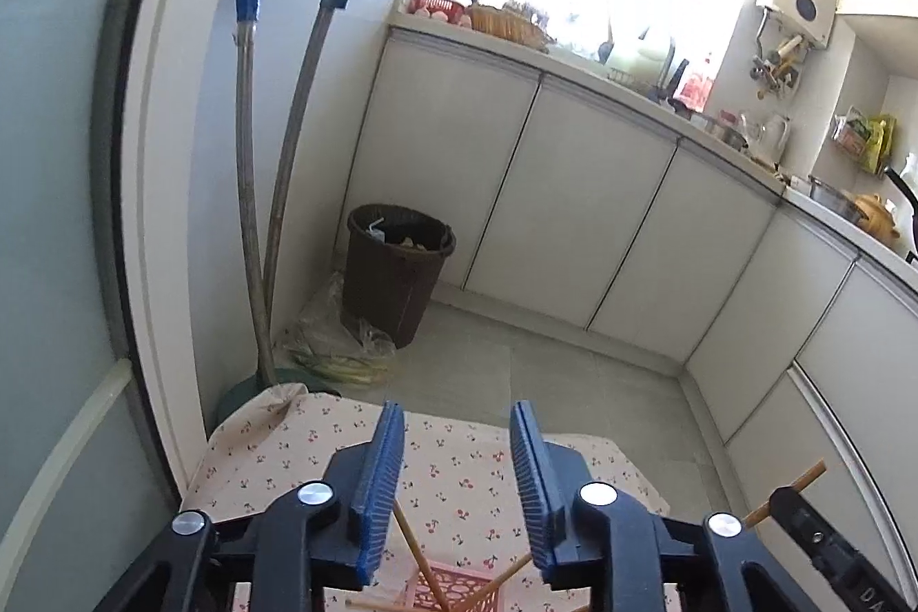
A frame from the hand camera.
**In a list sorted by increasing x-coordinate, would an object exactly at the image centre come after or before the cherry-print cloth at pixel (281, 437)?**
after

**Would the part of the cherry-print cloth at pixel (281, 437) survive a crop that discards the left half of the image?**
no

